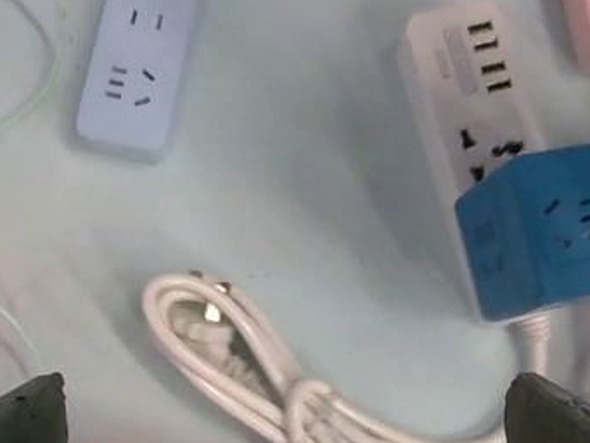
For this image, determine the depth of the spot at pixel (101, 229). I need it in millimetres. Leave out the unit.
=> 378
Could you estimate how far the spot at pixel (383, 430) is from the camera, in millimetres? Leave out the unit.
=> 348
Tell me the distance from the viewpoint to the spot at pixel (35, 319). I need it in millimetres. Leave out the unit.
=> 365
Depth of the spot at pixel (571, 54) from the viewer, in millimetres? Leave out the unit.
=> 412
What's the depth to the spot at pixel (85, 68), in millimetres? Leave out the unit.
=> 399
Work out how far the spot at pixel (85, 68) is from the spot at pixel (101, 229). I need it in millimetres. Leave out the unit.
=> 87
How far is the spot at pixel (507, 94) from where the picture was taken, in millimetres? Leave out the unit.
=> 372
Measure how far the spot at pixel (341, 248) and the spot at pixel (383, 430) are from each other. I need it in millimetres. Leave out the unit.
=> 93
